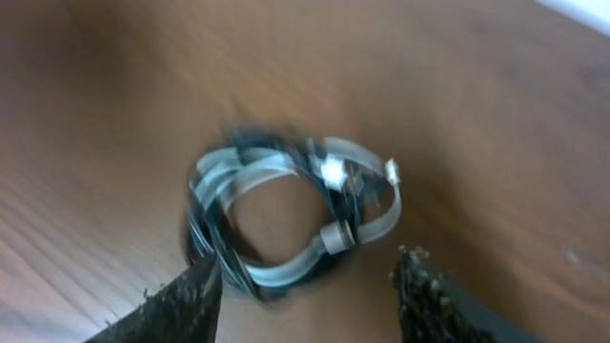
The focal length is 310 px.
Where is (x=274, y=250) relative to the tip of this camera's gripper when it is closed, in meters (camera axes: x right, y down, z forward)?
(-0.020, 0.026, 0.140)

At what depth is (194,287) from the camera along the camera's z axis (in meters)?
0.08

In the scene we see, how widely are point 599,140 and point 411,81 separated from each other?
203mm

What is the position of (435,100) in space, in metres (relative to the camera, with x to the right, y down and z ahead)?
(0.132, -0.069, 0.307)

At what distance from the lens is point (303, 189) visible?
25.5 centimetres

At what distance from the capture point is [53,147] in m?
0.24

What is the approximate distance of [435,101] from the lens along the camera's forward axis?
0.31 meters

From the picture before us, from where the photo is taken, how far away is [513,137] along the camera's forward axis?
0.991 feet

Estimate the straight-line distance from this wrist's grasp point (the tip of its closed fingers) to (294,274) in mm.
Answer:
142

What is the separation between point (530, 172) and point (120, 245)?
1.172 feet

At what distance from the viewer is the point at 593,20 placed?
0.38 meters

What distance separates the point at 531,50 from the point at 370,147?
0.801 ft

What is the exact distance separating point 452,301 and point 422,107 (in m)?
0.27

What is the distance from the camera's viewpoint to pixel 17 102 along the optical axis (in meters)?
0.25

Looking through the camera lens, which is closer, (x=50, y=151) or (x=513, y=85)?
(x=50, y=151)

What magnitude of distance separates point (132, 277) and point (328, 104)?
0.21m

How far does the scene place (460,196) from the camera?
10.66 inches

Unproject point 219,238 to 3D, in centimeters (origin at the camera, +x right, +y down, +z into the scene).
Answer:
(-6.2, 5.2, 23.3)

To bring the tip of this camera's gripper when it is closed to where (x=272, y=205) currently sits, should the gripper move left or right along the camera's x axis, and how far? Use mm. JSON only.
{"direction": "left", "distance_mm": 24}

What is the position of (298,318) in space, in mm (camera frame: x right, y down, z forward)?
(-2, 106, 220)

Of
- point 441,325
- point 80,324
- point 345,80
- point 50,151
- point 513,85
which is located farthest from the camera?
point 513,85

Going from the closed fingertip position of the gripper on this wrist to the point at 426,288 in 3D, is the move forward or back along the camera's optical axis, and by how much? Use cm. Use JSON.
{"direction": "back", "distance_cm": 2.2}

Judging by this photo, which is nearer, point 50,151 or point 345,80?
point 50,151

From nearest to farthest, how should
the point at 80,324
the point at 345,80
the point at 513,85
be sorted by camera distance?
1. the point at 80,324
2. the point at 345,80
3. the point at 513,85

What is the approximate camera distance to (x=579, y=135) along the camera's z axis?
0.31 metres

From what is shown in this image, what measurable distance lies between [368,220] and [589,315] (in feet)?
0.63

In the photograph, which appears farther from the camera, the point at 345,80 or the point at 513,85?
the point at 513,85
